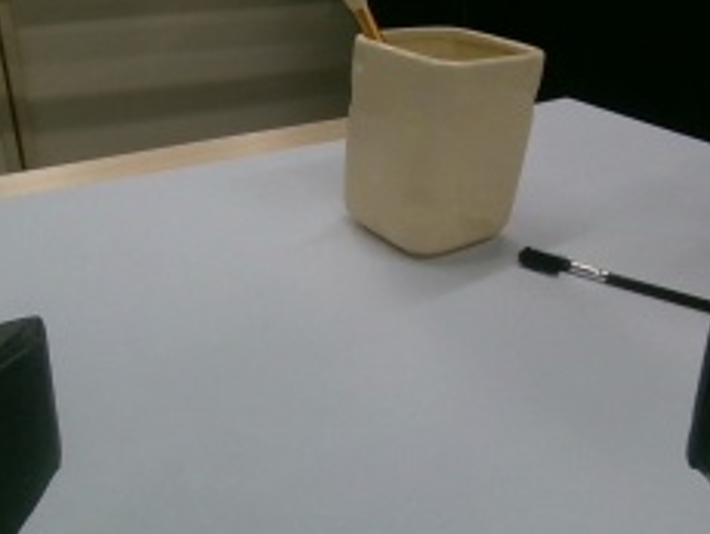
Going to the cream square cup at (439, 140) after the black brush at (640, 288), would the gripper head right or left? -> Left.
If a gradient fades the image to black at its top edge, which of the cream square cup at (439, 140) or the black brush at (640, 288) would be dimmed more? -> The cream square cup.
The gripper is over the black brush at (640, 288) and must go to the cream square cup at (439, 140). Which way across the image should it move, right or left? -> Left.
